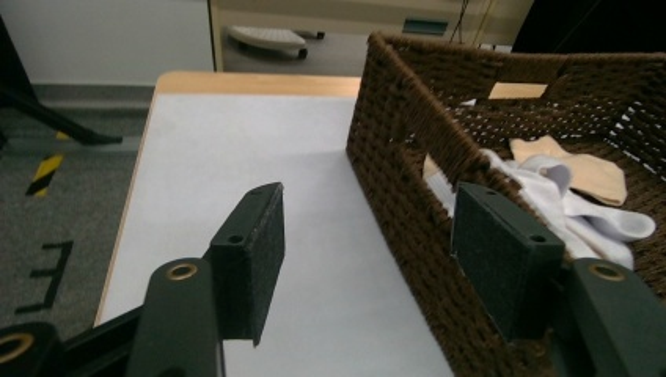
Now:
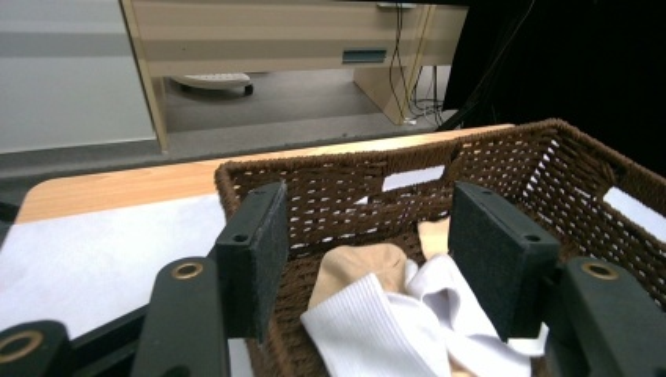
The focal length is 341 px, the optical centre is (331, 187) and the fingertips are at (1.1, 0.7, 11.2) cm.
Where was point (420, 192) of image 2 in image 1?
[520, 106]
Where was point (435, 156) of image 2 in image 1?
[544, 69]
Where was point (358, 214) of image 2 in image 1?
[465, 114]
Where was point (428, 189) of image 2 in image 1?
[528, 104]
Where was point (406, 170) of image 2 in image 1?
[514, 79]
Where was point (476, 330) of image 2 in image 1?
[580, 212]
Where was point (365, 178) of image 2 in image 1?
[479, 77]
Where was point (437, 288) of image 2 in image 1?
[552, 164]
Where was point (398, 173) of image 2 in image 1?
[506, 81]
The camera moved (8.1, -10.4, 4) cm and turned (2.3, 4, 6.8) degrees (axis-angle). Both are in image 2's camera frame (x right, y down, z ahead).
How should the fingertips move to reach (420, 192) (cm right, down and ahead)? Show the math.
Same point in image 1: (520, 106)
Lens distortion: small
Without the rotation = (520, 106) rotated by (-2.3, -4, -6.8) degrees = (479, 103)
Parallax in y = 103 - 192 = -89 px
Pixels from centre = 103 - 187 = -84 px
Depth = (focal length * move down - pixels from centre * move ahead) / parallax = (341 * (-10.4) - (-84) * 4) / (-89) = (-3546.4 - (-336)) / (-89) = -3210.4 / (-89) = 36.1 cm
Right of the camera = (x - centre x) * depth / focal length = (420 - 331) * 36.1 / 341 = 9.4 cm
Down from the camera = (y - centre y) * depth / focal length = (192 - 187) * 36.1 / 341 = 0.5 cm
Offset = (right, down, depth) - fingertips = (9.4, 0.5, 36.1) - (1.1, 0.7, 11.2) = (8.3, -0.2, 24.9) cm
Between the fingers? no
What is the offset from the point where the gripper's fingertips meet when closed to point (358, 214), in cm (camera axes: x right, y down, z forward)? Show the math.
Same point in image 1: (465, 114)
Lens distortion: small
Without the rotation = (465, 114) rotated by (-2.3, -4, -6.8) degrees = (429, 116)
Parallax in y = 116 - 214 = -98 px
Pixels from centre = 116 - 187 = -71 px
Depth = (focal length * move down - pixels from centre * move ahead) / parallax = (341 * (-10.4) - (-71) * 4) / (-98) = (-3546.4 - (-284)) / (-98) = -3262.4 / (-98) = 33.3 cm
Right of the camera = (x - centre x) * depth / focal length = (358 - 331) * 33.3 / 341 = 2.6 cm
Down from the camera = (y - centre y) * depth / focal length = (214 - 187) * 33.3 / 341 = 2.6 cm
Offset = (right, down, depth) - fingertips = (2.6, 2.6, 33.3) - (1.1, 0.7, 11.2) = (1.5, 1.9, 22.1) cm
Between the fingers? no
